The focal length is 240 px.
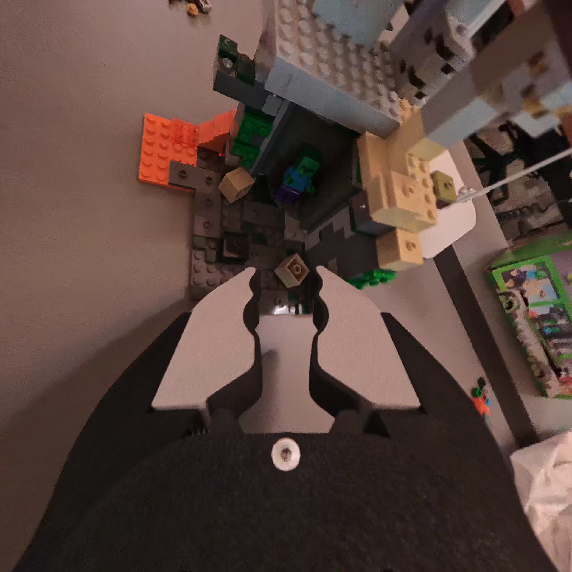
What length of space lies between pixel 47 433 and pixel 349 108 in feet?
0.652

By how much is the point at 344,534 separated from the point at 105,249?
156 mm

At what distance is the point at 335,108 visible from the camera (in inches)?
4.20

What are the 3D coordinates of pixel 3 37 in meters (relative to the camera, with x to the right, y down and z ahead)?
(-0.154, -0.136, 0.131)

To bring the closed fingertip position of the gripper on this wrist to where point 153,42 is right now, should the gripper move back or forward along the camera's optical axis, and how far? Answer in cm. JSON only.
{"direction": "forward", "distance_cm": 2.6}

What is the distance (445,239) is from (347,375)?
0.282m

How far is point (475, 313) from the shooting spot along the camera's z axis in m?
0.285

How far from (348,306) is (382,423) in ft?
0.149

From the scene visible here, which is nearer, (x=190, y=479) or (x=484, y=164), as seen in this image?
(x=190, y=479)

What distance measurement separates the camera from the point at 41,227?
4.81 inches

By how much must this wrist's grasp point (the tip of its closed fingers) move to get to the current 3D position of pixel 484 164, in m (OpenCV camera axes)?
(1.429, -0.868, 1.581)

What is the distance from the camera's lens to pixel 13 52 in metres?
0.132

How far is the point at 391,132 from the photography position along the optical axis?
11.7 centimetres

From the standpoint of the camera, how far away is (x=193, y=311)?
0.310 ft

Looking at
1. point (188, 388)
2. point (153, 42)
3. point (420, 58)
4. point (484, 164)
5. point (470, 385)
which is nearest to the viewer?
point (188, 388)

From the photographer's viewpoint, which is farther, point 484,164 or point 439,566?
point 484,164

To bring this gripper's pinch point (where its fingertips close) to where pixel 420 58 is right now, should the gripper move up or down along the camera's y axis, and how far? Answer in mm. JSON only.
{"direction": "up", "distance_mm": 92}

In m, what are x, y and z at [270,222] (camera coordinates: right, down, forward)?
(-0.011, -0.046, 0.176)

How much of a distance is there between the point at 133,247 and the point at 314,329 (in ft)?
0.428

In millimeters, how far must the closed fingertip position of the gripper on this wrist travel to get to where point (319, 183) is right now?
69

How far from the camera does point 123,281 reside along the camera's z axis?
134mm

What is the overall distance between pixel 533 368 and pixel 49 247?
0.499 meters

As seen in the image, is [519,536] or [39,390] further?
[39,390]

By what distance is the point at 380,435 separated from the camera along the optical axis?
0.198 feet

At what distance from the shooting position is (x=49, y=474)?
10.6 centimetres

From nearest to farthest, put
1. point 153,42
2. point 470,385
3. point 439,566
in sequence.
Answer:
point 439,566, point 153,42, point 470,385

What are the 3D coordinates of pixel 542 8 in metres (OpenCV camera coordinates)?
(0.075, -0.081, 0.070)
